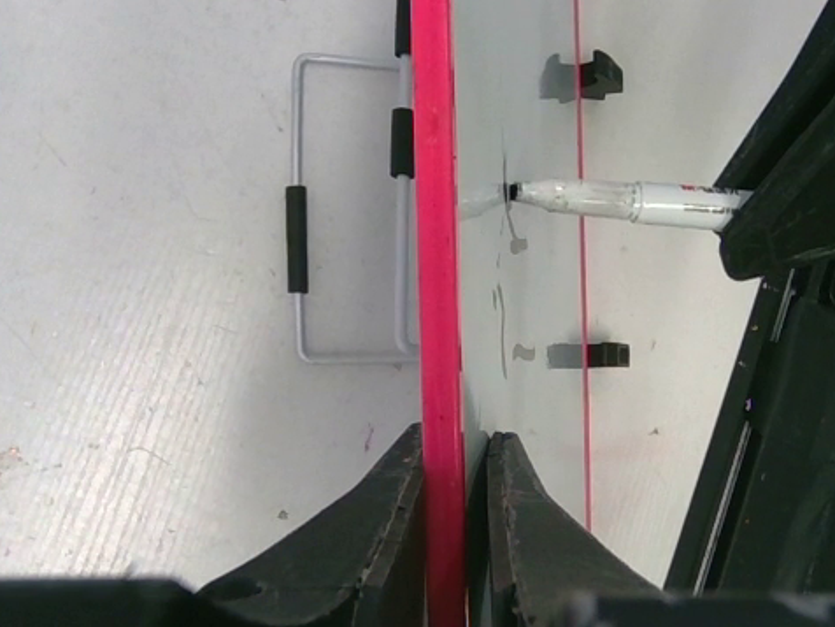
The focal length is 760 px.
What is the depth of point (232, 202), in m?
0.37
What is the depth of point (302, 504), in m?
0.38
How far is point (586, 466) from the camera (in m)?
0.43
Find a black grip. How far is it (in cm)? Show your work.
Pixel: (293, 190)
Opposite edges: (297, 185), (297, 292)
Size in pixels = 292 - 185 = 107 px
Physical size ≈ 5.3 cm
Depth = focal length · physical size / size in pixels = 760 · 5.3 / 107 = 37.6 cm
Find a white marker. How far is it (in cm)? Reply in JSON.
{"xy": [660, 204], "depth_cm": 17.8}
